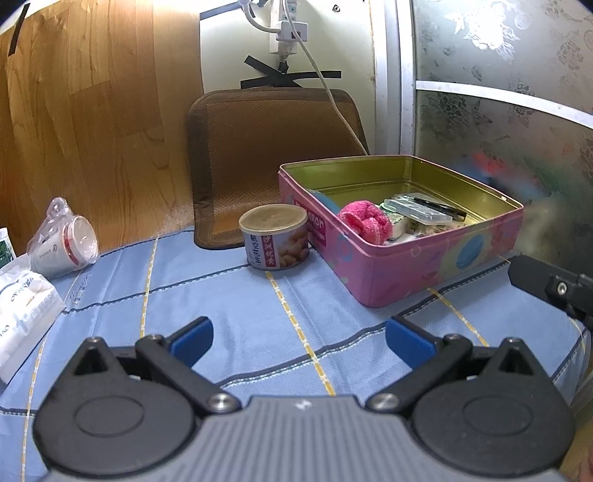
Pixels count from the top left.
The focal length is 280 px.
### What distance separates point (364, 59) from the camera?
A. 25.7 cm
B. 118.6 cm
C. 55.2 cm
C

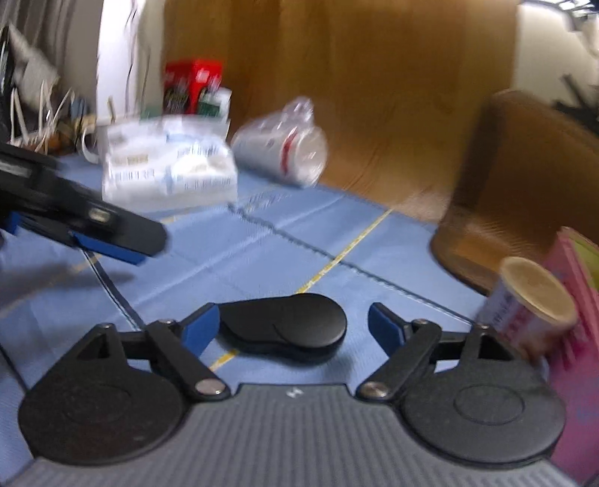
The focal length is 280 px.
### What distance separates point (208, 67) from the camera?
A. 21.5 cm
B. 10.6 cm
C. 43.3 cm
C

